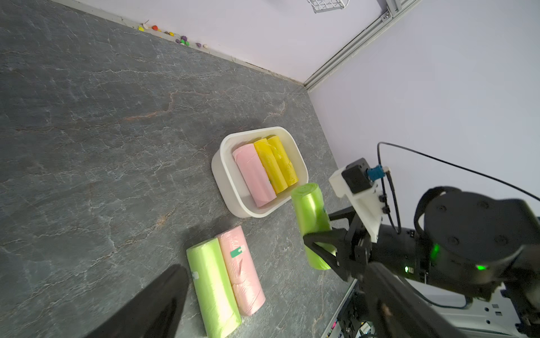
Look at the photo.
Prompt: Relative to my gripper, is the yellow roll at x=263, y=148 on the left or the right? Reply in plain English.
Response: The yellow roll at x=263, y=148 lies to the gripper's left.

Prompt: Relative to my gripper, is the pink roll at x=250, y=297 on the left or the right? Reply in plain English.
Response: The pink roll at x=250, y=297 lies to the gripper's left.

Prompt: Relative to my gripper, is the white storage box at x=229, y=180 on the left or the right? Reply in plain English.
Response: The white storage box at x=229, y=180 lies to the gripper's left.

